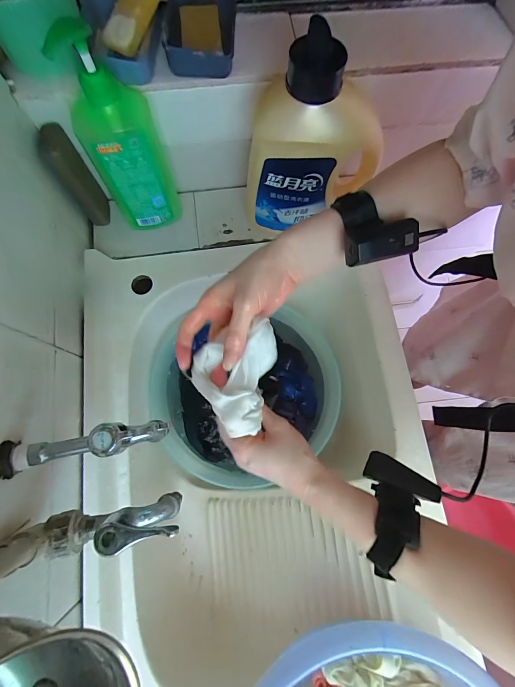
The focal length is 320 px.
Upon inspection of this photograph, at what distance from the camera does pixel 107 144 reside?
37.9 cm

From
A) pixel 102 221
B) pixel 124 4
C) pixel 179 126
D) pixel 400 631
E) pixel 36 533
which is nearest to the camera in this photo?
pixel 36 533

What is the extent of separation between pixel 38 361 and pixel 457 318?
0.643 meters

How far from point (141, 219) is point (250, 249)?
0.594ft

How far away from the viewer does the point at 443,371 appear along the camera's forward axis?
0.629 metres

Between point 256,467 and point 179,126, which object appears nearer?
point 256,467

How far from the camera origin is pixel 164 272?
520mm

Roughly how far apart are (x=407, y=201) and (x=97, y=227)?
1.564 feet

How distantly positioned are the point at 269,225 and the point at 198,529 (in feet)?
1.758

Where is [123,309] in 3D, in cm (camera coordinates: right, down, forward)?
(-21.2, -5.4, 50.3)

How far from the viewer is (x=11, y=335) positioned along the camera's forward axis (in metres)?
0.341

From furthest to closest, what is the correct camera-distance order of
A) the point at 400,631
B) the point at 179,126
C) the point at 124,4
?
the point at 179,126 → the point at 124,4 → the point at 400,631

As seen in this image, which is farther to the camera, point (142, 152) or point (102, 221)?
point (102, 221)

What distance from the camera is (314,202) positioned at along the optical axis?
45.6cm

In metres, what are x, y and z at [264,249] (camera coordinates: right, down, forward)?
(0.007, -0.095, 0.319)

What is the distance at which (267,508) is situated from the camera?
1.691 ft

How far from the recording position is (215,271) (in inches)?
20.70

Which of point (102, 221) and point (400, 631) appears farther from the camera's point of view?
point (102, 221)

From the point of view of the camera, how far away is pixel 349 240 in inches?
11.56

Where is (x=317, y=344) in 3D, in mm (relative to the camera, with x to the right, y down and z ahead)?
(108, 2, 574)

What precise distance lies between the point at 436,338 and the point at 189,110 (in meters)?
0.562

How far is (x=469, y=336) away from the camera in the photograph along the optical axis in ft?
1.785

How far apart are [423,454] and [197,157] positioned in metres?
0.560
